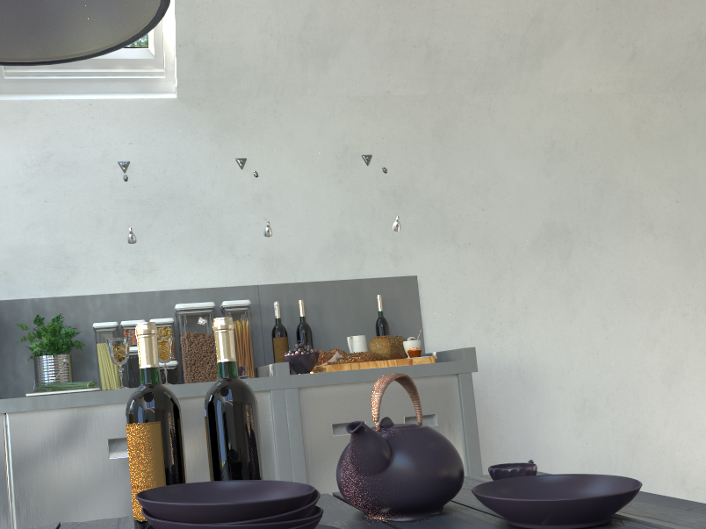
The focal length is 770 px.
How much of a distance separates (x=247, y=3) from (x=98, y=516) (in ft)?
7.22

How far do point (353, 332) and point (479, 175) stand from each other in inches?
40.1

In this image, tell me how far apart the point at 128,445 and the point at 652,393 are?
334cm

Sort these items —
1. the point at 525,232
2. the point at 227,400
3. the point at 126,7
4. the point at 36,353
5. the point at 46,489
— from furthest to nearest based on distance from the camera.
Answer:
the point at 525,232, the point at 36,353, the point at 46,489, the point at 227,400, the point at 126,7

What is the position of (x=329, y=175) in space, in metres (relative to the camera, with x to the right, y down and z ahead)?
(-0.11, -0.42, 3.68)

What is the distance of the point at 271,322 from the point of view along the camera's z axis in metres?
3.47

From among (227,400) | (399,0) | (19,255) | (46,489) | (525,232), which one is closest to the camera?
(227,400)

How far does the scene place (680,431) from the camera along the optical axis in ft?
12.9

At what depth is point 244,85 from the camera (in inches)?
142

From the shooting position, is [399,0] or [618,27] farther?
[618,27]

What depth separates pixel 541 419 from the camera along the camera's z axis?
376 centimetres

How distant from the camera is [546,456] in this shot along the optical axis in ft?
12.2

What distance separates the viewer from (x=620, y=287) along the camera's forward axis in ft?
13.1

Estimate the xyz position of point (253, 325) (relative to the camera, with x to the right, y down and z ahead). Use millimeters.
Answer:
(-452, 274, 3448)

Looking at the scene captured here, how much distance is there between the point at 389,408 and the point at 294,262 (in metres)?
0.90

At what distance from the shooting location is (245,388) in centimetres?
125

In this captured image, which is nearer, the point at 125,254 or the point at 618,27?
the point at 125,254

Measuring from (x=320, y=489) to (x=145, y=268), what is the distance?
4.13ft

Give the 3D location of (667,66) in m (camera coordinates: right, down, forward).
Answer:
(1.60, -1.00, 4.15)

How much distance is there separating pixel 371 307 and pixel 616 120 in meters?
1.66

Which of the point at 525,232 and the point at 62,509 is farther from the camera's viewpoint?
the point at 525,232

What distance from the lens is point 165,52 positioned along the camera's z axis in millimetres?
3490

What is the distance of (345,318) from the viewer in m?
3.57
